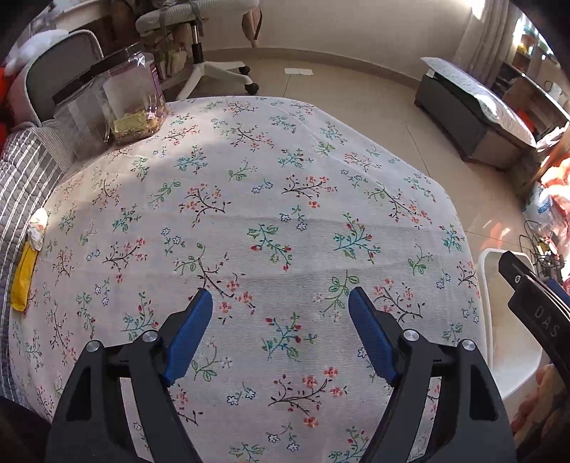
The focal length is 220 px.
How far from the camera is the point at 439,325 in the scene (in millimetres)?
153

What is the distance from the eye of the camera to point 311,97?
86.2 cm

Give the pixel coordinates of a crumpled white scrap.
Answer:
(37, 228)

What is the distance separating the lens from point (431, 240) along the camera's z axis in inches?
7.71

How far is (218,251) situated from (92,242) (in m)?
0.17

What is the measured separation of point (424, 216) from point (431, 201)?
0.120 feet

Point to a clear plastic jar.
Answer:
(121, 96)

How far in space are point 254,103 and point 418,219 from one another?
0.999ft

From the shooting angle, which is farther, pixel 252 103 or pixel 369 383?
pixel 252 103

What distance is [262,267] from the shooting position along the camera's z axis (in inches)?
7.33

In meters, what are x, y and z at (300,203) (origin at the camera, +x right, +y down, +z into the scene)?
(0.020, -0.032, 0.219)

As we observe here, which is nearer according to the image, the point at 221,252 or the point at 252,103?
the point at 221,252

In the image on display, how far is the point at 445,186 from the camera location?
2.062 feet

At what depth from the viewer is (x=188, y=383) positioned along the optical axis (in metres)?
0.13

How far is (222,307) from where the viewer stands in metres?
0.17

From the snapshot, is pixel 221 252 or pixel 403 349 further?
pixel 221 252

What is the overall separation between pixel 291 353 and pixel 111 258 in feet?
0.67

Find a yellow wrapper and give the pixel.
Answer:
(23, 278)

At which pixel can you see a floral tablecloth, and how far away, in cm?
(271,199), 22.1 cm

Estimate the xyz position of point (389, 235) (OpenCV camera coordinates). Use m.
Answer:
(0.108, 0.000, 0.201)

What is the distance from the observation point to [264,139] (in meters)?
0.27
